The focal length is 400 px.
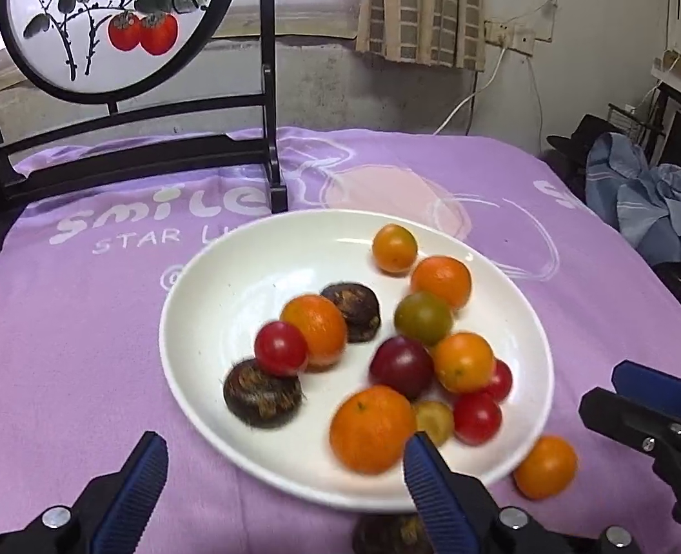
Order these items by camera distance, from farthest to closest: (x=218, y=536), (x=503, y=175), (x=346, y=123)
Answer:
(x=346, y=123) > (x=503, y=175) > (x=218, y=536)

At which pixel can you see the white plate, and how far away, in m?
(226,274), 0.286 m

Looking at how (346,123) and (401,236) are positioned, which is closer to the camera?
(401,236)

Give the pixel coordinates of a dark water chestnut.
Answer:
[390, 549]

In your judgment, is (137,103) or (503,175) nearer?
(503,175)

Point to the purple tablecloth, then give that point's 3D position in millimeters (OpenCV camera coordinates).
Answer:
(0,365), at (-253, 56, 211)

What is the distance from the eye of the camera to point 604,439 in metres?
0.220

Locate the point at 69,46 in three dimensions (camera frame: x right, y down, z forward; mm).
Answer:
(-273, -267, 303)

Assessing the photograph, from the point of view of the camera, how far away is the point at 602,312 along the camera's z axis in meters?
0.321

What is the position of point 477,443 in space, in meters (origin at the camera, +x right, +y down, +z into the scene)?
(0.082, 0.092, 0.205)

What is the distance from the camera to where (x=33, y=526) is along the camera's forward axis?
0.166ft

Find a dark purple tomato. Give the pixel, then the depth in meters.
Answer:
(401,367), 0.209 meters

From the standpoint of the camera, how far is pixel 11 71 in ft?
2.228

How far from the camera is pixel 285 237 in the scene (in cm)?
32.4

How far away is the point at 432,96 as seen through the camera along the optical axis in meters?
1.071

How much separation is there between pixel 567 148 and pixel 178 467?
1324mm

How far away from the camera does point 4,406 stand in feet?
0.611

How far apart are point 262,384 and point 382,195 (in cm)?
28.2

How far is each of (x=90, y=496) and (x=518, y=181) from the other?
567mm

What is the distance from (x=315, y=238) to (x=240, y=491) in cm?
21.3

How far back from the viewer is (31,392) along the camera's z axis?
0.656 ft

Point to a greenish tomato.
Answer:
[422, 319]
